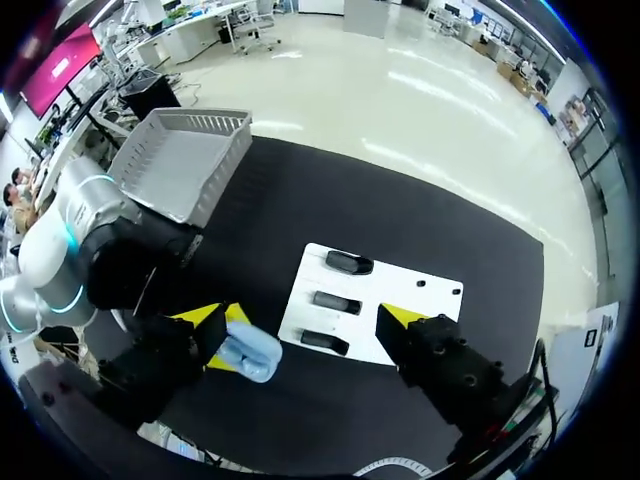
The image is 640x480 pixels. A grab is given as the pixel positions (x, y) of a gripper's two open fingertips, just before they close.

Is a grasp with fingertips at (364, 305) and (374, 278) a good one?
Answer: No

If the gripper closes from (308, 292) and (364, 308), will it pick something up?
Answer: Yes

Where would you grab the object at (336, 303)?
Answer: [[331, 316], [339, 289]]

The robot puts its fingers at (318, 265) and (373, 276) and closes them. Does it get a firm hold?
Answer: Yes

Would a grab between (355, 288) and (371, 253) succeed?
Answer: Yes

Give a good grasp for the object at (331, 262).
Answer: [[342, 279], [351, 251]]

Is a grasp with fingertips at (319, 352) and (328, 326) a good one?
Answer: Yes

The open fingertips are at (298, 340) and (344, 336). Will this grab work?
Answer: No

